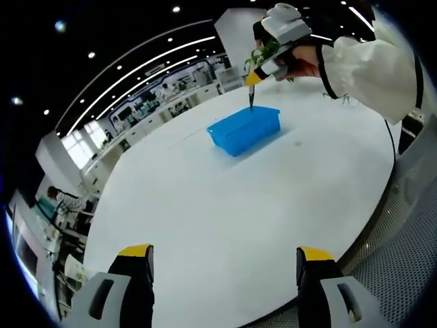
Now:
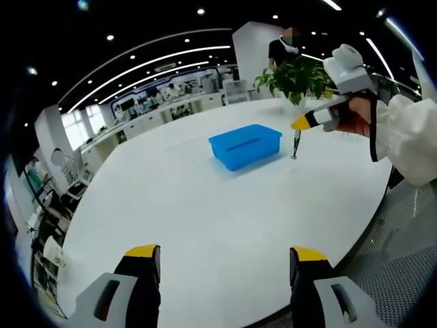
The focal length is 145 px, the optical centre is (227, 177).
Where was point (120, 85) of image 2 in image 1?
[113, 97]
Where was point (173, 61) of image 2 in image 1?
[161, 62]
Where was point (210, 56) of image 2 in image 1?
[197, 50]
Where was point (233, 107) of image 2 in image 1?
[229, 94]
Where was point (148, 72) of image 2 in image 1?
[139, 78]
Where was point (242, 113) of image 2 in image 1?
[238, 98]
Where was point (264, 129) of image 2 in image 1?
[261, 109]
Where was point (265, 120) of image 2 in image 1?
[263, 101]
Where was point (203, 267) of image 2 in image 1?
[216, 258]
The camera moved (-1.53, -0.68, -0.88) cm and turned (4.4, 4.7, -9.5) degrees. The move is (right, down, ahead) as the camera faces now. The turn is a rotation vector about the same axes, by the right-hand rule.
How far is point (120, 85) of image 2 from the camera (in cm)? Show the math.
Same point in image 1: (113, 97)
Lens distortion: too large to triangulate
Depth by eye ≈ 352.4 cm
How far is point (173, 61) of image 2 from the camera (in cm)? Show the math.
Same point in image 1: (161, 62)
Lens distortion: too large to triangulate
Depth by eye ≈ 375.7 cm
